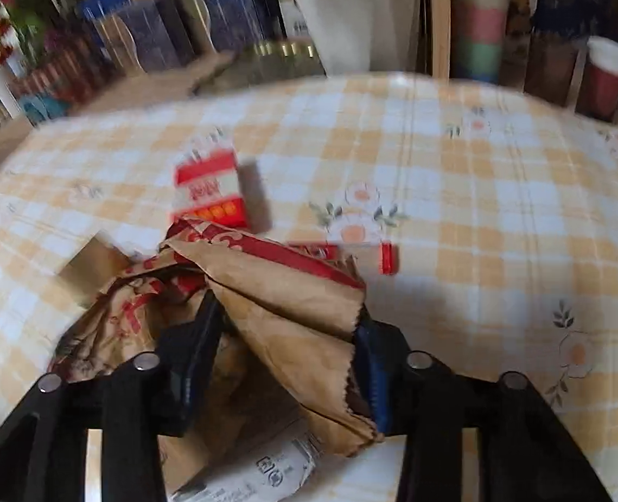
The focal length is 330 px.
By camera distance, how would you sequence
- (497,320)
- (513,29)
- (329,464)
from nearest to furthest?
1. (329,464)
2. (497,320)
3. (513,29)

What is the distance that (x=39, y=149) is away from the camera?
1.405 ft

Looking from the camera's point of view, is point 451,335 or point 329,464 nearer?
point 329,464

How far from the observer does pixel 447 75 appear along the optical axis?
0.969 feet

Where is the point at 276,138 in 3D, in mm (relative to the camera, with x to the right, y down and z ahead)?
(-31, -109, 310)

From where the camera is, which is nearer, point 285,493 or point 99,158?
point 285,493

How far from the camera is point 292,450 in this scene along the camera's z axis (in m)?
0.128

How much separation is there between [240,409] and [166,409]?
0.057 metres

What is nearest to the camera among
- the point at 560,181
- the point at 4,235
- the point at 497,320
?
the point at 497,320

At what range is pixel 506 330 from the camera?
173 mm

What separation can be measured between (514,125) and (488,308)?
0.664 ft

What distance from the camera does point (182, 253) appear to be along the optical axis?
0.134 meters

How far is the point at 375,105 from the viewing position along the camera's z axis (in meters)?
0.315

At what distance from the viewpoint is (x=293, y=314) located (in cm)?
10.7

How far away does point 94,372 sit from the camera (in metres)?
0.110

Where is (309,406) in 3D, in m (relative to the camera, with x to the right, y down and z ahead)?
(0.001, 0.049, 0.097)

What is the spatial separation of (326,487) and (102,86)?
2.867 ft

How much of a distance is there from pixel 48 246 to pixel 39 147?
319 mm

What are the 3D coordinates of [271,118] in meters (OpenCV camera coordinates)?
(-0.039, -0.141, 0.334)

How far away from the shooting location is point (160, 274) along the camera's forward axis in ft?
0.439

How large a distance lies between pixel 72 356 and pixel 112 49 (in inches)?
29.51

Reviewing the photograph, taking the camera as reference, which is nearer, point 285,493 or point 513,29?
point 285,493

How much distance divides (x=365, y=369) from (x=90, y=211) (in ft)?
1.075
